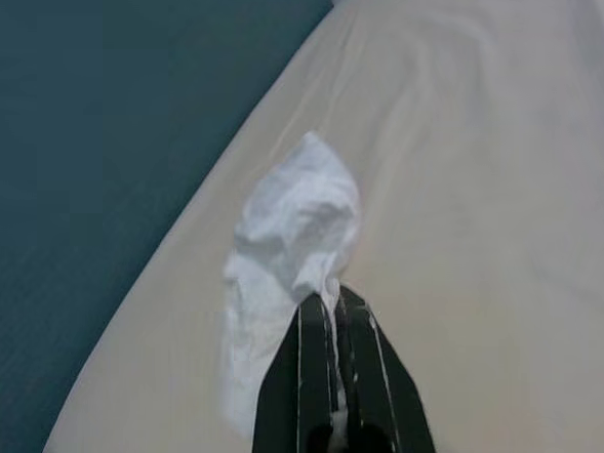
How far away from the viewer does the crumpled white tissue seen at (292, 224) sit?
It's roughly 119 mm from the lens.

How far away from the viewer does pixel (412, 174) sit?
It's roughly 339 mm from the lens.

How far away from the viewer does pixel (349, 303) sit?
It's roughly 96 mm from the lens.

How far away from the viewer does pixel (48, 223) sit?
It's roughly 320 mm from the lens.

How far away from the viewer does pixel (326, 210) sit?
It's roughly 113 mm from the lens.

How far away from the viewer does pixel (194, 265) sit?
It's roughly 368 mm from the lens.

